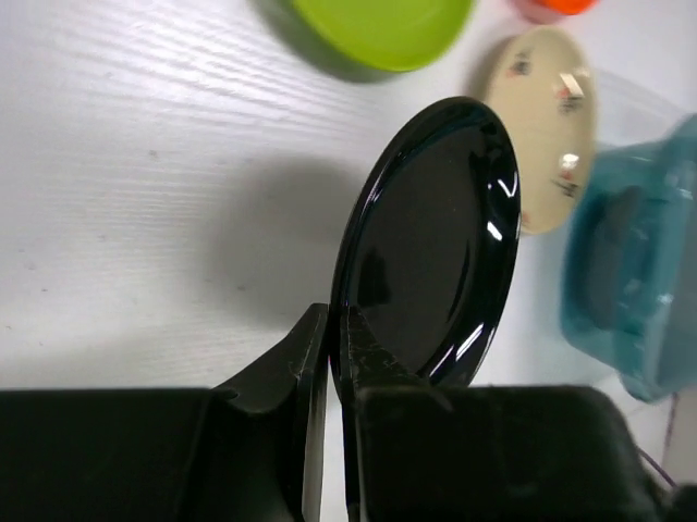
Q1. What's the distance to the spot at pixel <199, 179> from the camera position? Give it in centimetres.
A1. 19.3 cm

Q2. What's the distance to the spot at pixel <70, 226> from the camera position? Give it in centimetres.
A2. 16.7 cm

Q3. What's the distance to the spot at pixel <352, 144> from the camera position? Give it in centimetres.
A3. 23.8 cm

Q4. What's the distance to the spot at pixel <377, 40> from the camera position? Give it in centimetres.
A4. 22.7 cm

Q5. What's the distance to the spot at pixel <567, 496> from the camera position? Give it in centimetres.
A5. 2.9 cm

Q6. What's the distance to the spot at pixel <318, 61> from the camera position? Give it in centimetres.
A6. 21.7 cm

